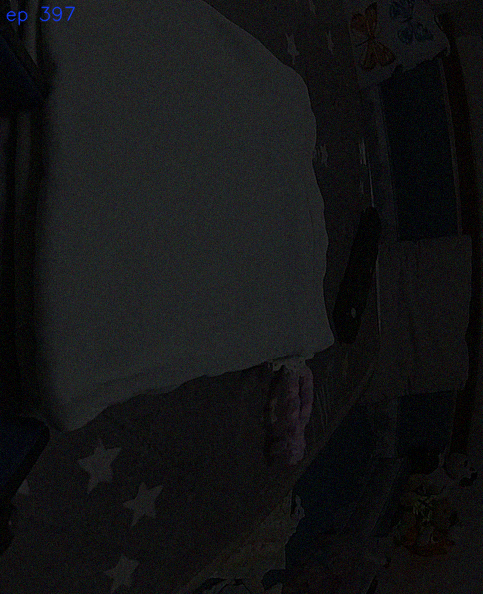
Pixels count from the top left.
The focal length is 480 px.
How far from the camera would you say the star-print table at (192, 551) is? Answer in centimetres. 24.4 cm
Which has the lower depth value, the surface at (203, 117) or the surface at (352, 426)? the surface at (203, 117)
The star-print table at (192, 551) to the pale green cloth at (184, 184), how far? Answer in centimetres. 20.1 cm
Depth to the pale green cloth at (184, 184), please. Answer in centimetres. 16.7 cm
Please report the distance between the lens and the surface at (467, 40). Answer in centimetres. 207.5 cm
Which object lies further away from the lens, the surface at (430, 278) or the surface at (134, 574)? the surface at (430, 278)
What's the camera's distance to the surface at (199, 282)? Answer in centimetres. 16.7 cm
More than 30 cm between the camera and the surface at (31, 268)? no
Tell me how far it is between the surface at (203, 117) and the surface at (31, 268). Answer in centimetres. 9.4 cm
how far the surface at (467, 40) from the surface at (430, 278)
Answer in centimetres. 141.1 cm
